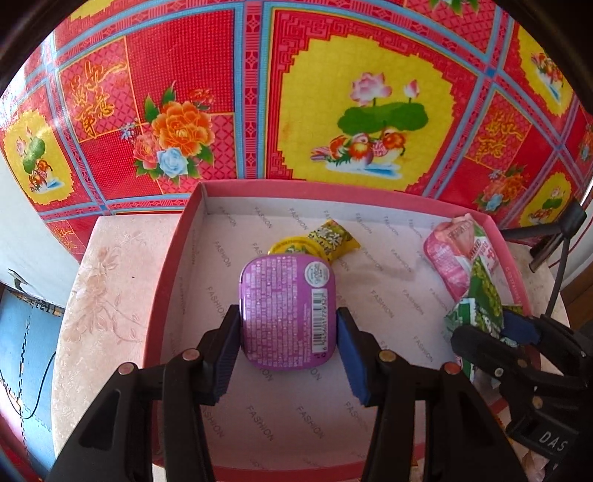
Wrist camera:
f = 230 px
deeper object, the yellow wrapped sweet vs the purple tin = The yellow wrapped sweet.
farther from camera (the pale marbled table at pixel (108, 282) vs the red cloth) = The pale marbled table.
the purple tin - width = 4.6 cm.
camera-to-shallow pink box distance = 11.7 cm.
